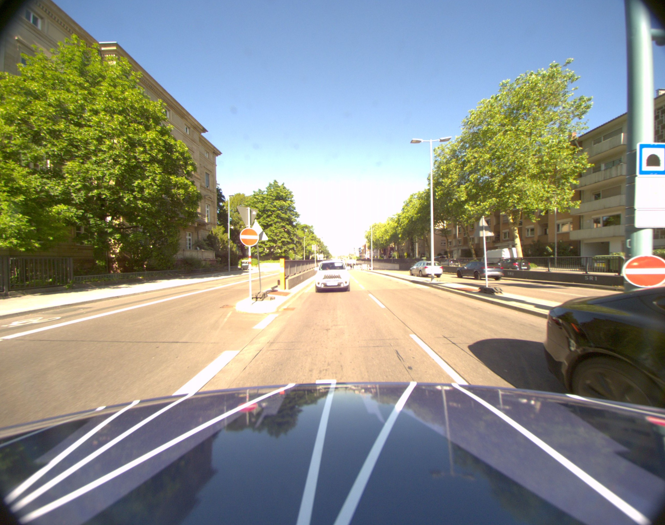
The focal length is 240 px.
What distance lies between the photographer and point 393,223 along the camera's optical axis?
68.5 meters

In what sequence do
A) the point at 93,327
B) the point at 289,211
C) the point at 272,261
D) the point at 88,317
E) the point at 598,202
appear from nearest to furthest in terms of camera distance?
the point at 93,327 < the point at 88,317 < the point at 598,202 < the point at 272,261 < the point at 289,211

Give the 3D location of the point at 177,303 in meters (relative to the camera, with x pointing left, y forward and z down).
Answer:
(6.05, 9.24, 1.61)

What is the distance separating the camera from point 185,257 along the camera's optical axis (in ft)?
67.2

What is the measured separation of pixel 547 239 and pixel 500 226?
370 inches

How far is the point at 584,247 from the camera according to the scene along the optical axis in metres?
26.0

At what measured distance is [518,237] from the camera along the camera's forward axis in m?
28.9

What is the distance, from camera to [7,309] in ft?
24.5

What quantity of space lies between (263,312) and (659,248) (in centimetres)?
2839

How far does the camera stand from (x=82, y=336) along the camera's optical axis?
5.37 meters

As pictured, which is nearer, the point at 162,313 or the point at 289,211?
the point at 162,313

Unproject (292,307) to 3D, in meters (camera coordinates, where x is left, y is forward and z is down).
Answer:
(1.52, 9.00, 1.72)

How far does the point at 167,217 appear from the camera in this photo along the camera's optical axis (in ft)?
57.3

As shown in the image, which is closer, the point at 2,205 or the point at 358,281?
the point at 2,205

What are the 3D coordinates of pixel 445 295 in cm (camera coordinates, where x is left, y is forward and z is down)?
(-474, 986, 139)

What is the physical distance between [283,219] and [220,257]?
12936 millimetres

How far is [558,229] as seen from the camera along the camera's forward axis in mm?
29312

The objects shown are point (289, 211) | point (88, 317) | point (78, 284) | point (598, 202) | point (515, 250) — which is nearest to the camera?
point (88, 317)

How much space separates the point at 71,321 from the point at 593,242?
41330 mm

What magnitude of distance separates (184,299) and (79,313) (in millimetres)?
3117

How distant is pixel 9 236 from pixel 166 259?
881 centimetres

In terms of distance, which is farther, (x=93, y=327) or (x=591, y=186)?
(x=591, y=186)

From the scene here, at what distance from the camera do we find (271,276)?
2276cm
